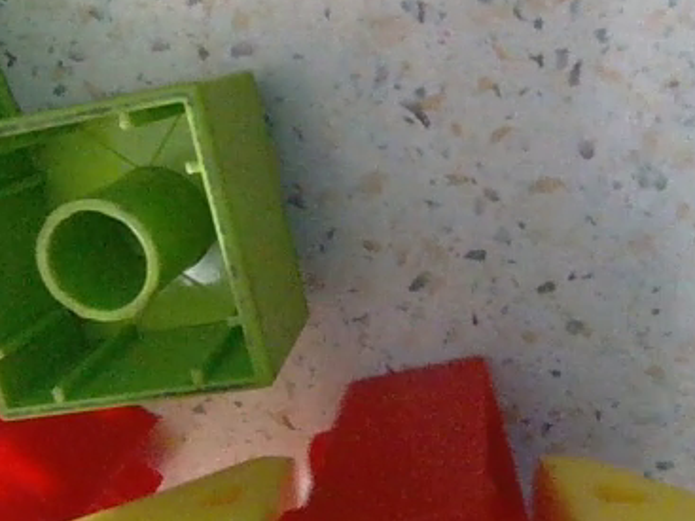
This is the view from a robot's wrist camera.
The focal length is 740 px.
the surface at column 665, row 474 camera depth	9.9 centimeters
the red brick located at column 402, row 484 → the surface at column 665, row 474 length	4.3 centimeters
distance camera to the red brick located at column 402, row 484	7.9 centimeters
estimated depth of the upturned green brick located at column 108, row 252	8.7 centimeters
